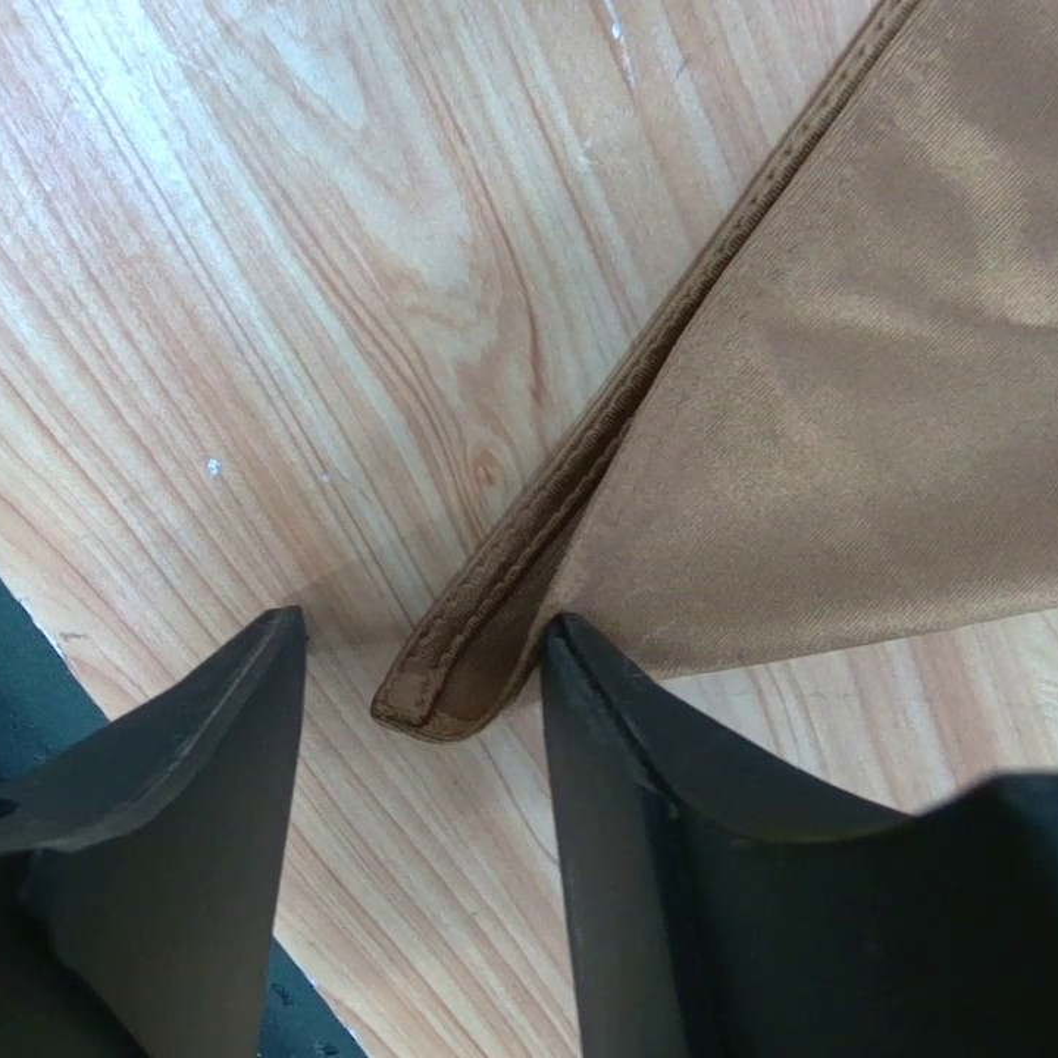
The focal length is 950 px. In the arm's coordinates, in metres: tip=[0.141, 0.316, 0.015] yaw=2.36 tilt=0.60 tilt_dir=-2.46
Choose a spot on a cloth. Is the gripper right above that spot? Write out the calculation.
Cloth: pixel (985, 401)
Spot straight below the gripper: (416, 627)
Offset right in the image ≈ 0.087 m
Offset up in the image ≈ 0.036 m
Image right, in the arm's axes = (cos(yaw), sin(yaw)) = (cos(2.36), sin(2.36)) = (-0.710, 0.704)
Image up, in the arm's axes = (-sin(yaw), cos(yaw)) = (-0.704, -0.710)
Move = offset right × image right + offset up × image up = 0.087 × (-0.710, 0.704) + 0.036 × (-0.704, -0.710) = (-0.087, 0.036) m
Goal = tip + move = (0.141, 0.316) + (-0.087, 0.036) = (0.054, 0.352) m
Length of the move = √((-0.087)² + 0.036²) = 0.094 m
Lined up (within 0.02 m)? 0.094 ≥ 0.02, so no
